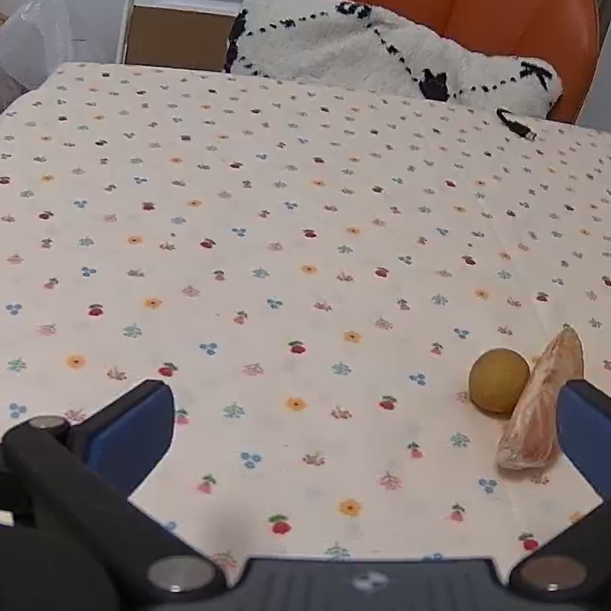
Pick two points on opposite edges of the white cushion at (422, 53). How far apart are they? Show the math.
Real span ≈ 45.9 cm
Edge pixels: (234, 24), (558, 74)
Span in the image = √((558 - 234)² + (74 - 24)²) = 328 px
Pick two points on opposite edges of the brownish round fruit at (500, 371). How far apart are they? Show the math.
Real span ≈ 2.8 cm
Edge pixels: (481, 411), (511, 350)
Span in the image = √((511 - 481)² + (411 - 350)²) = 68 px
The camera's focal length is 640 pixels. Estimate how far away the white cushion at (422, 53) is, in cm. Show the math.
Distance from the camera = focal length · real span / span in the image = 640 · 45.9 / 328 = 89.6 cm
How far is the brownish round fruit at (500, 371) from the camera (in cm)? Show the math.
Distance from the camera = focal length · real span / span in the image = 640 · 2.8 / 68 = 26.4 cm
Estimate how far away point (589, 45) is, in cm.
84.2
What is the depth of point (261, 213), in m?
0.340
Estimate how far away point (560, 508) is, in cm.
21.7
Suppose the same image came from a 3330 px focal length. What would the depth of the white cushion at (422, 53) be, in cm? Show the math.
Distance from the camera = focal length · real span / span in the image = 3330 · 45.9 / 328 = 466.0 cm
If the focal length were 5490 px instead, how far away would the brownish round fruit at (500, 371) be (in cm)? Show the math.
Distance from the camera = focal length · real span / span in the image = 5490 · 2.8 / 68 = 226.1 cm
